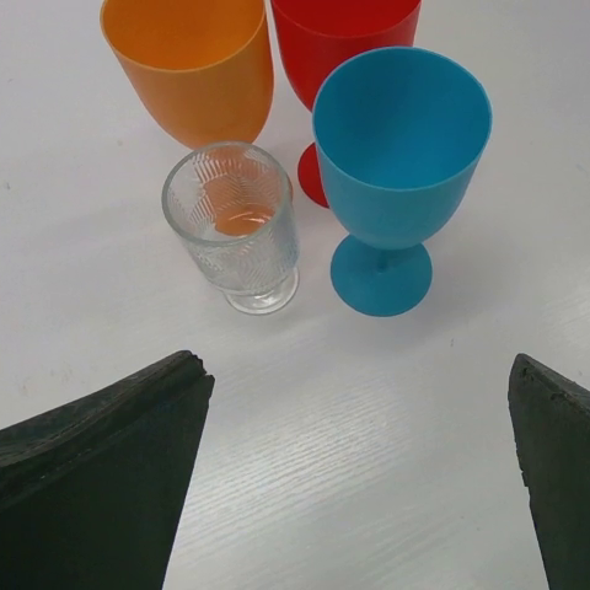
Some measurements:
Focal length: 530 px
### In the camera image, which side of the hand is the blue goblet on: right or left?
Right.

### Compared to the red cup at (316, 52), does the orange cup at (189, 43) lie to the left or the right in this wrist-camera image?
Left.

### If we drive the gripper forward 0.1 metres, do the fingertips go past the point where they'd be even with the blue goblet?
No.

